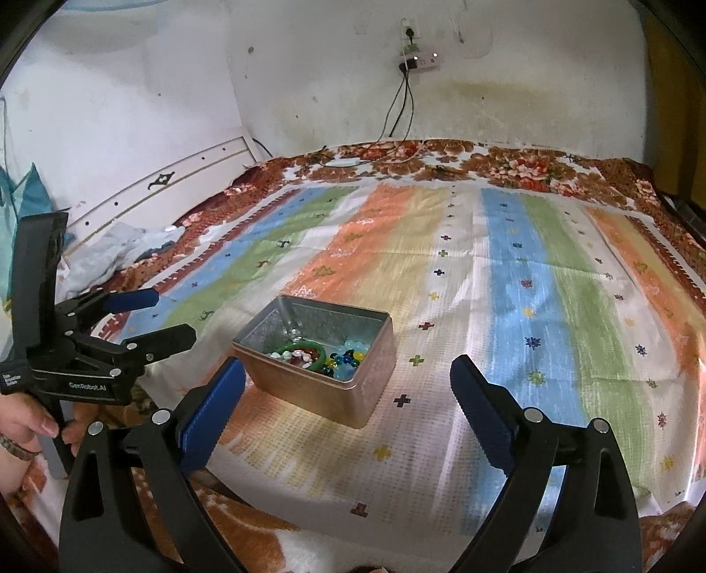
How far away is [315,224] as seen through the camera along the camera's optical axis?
24.87 inches

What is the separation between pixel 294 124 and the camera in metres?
1.16

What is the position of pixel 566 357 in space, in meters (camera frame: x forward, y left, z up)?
(0.235, -0.249, -0.080)

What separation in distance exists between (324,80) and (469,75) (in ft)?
2.10

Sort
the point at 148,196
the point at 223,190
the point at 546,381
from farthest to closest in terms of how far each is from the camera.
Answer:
the point at 223,190 → the point at 148,196 → the point at 546,381

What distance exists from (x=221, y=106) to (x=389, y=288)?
1.39 metres

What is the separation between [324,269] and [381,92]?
94.7 centimetres

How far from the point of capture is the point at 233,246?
24.26 inches

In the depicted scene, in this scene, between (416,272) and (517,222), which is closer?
(416,272)

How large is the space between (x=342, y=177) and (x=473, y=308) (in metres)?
0.80

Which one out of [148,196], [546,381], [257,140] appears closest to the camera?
[546,381]

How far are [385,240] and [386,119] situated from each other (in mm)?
816

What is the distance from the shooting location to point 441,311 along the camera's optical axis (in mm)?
340

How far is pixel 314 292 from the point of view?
41.6cm

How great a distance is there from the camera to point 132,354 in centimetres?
11.0

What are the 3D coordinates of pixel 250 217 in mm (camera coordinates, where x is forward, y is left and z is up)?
(779, 314, 219)

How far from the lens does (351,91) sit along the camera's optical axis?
970 mm

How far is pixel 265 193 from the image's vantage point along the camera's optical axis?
956mm

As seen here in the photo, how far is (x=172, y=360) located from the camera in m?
0.32

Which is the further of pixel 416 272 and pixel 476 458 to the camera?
pixel 416 272

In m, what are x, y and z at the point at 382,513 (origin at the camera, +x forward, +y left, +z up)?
(0.152, -0.023, -0.171)

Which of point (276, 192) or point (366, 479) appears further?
point (276, 192)

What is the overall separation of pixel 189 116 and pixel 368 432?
141.4 cm
